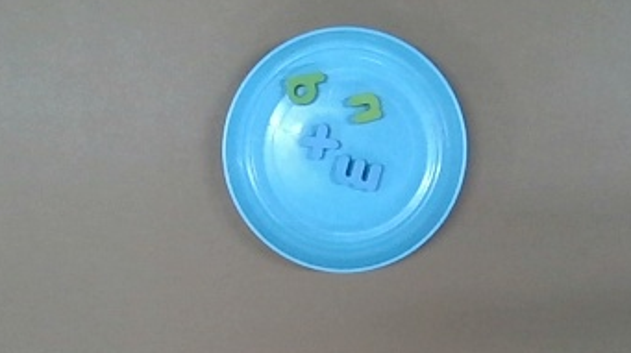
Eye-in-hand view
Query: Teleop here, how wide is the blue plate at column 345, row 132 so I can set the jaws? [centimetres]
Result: 20.0 cm
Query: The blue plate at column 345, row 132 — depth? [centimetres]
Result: 60.1 cm
